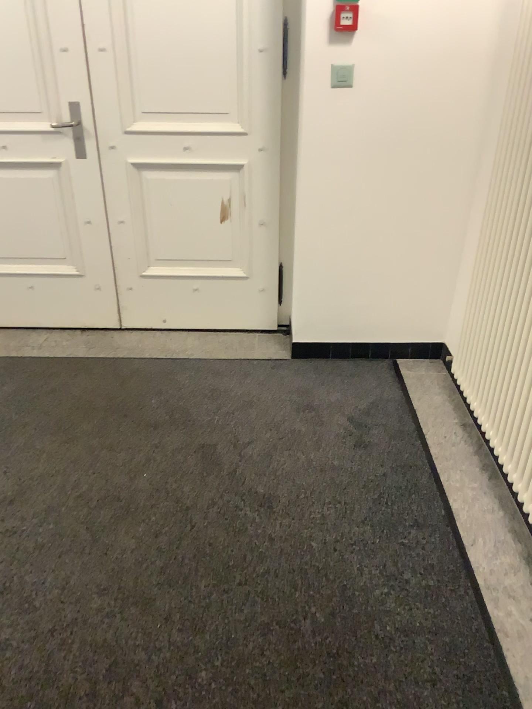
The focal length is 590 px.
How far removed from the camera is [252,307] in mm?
3141

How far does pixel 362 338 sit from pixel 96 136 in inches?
62.6

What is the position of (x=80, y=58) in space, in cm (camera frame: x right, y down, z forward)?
(-81, -127, 259)

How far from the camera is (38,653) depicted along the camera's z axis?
154cm

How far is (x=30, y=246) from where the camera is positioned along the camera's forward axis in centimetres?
301

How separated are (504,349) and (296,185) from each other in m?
1.14

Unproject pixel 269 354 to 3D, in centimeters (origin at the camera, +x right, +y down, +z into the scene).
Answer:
(2, 4, 299)

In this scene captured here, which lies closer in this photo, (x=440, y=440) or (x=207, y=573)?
(x=207, y=573)

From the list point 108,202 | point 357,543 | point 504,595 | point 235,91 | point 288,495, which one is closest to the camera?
point 504,595

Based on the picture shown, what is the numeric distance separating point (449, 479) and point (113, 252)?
6.35 feet

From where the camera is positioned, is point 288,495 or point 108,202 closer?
point 288,495

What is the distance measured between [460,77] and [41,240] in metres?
2.09

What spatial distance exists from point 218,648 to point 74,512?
72cm

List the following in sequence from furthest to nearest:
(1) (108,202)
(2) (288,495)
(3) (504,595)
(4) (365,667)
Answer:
(1) (108,202) > (2) (288,495) > (3) (504,595) > (4) (365,667)

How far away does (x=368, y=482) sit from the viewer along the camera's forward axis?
214 cm

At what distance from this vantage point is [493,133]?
2049 mm

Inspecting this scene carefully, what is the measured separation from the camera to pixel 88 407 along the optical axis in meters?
2.57

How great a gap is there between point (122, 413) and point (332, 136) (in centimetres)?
147

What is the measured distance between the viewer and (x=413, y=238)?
2.66 m

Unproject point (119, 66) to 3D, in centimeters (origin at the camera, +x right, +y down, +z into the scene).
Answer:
(-64, -124, 261)

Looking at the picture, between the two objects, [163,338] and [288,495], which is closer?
[288,495]

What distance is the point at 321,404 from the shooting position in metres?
2.60

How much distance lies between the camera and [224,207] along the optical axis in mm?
2896
